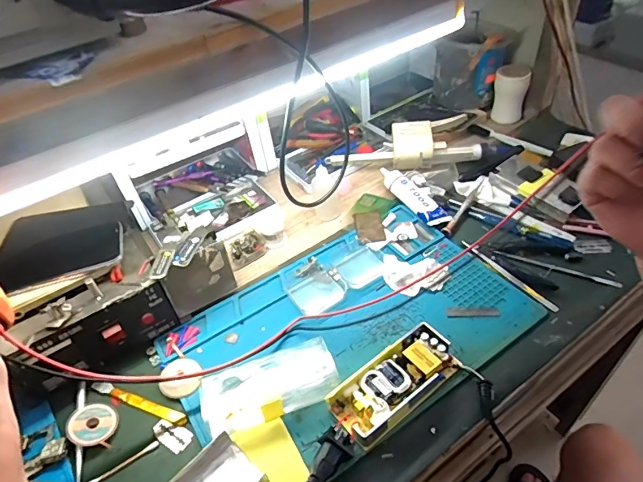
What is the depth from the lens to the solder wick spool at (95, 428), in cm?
44.8
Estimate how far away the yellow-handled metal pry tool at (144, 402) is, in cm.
46.9
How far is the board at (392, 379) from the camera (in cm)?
44.1
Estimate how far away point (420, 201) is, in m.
0.629
